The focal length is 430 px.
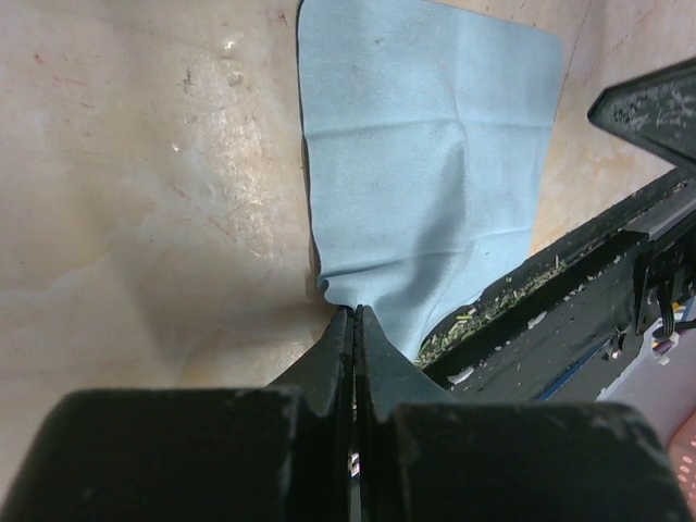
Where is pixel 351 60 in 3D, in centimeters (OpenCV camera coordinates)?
(-0.1, -6.0, 12.7)

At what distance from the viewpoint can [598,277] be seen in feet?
0.904

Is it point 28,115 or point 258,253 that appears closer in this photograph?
point 28,115

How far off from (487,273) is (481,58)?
9.3 cm

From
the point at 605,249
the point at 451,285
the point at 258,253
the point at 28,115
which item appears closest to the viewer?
the point at 28,115

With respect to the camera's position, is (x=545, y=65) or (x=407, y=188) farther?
(x=545, y=65)

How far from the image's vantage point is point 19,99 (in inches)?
3.33

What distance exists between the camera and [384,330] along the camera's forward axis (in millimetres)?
163

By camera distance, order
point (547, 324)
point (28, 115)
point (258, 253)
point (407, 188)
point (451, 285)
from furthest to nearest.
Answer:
point (547, 324), point (451, 285), point (407, 188), point (258, 253), point (28, 115)

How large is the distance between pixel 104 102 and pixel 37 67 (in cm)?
1.3

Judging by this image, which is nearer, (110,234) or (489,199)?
(110,234)

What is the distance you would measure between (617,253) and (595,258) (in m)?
0.018

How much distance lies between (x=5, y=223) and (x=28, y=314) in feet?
0.070

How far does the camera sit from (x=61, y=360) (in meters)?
0.102

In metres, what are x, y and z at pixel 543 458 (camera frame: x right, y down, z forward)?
(0.014, 0.014, 0.031)

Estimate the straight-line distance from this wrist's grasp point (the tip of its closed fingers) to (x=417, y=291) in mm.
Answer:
29

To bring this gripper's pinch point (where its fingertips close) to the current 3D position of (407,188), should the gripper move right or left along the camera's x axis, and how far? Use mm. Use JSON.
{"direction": "right", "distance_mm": 18}

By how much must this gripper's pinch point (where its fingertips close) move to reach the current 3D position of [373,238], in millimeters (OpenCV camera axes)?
(6, -27, 1)

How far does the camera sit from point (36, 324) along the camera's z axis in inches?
3.82

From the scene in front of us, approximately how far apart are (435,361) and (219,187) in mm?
150

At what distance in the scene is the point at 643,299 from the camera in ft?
1.040

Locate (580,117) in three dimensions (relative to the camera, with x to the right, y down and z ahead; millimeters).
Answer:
(115, -73, 213)

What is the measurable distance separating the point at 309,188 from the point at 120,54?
59 millimetres

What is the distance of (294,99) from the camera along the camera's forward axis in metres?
0.120

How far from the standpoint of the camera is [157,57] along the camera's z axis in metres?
0.097

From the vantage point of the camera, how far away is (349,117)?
132 millimetres

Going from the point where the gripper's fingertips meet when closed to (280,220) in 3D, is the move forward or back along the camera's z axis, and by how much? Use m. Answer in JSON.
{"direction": "back", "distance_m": 0.022}
